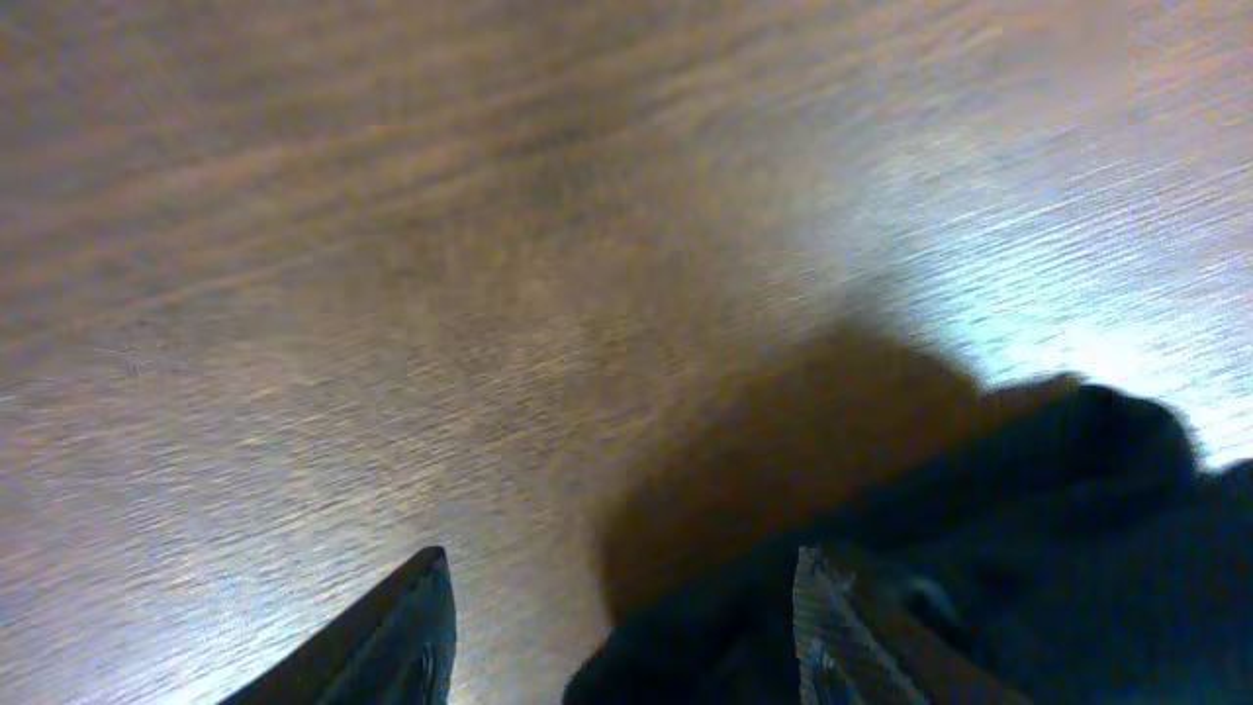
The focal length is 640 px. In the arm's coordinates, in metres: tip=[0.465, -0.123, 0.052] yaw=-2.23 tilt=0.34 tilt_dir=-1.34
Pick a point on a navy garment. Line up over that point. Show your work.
Navy garment: at (1142, 574)
Going straight down, the gripper lands at: (569, 446)
Gap right in the image: about 0.120 m
Gap up in the image: about -0.021 m
Image right, in the arm's axes = (cos(yaw), sin(yaw)) = (cos(-2.23), sin(-2.23)) = (-0.612, -0.790)
Image up, in the arm's axes = (-sin(yaw), cos(yaw)) = (0.790, -0.612)
Move = gap right * image right + gap up * image up = 0.120 * (-0.612, -0.790) + (-0.021) * (0.790, -0.612) = (-0.090, -0.082) m
Target = tip + move = (0.465, -0.123) + (-0.090, -0.082) = (0.375, -0.205) m
Distance to move = sqrt((-0.090)^2 + (-0.082)^2) = 0.122 m
Lined up before the move (within 0.02 m)? 0.122 >= 0.02, so no
